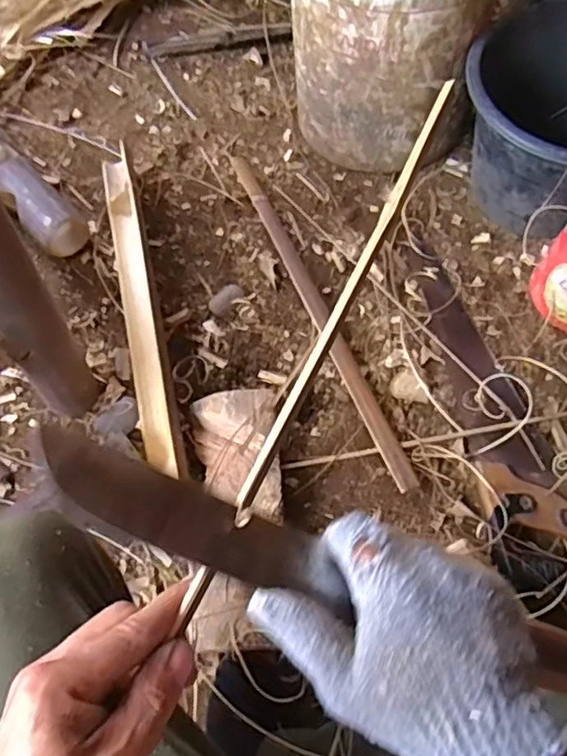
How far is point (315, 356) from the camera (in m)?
0.327
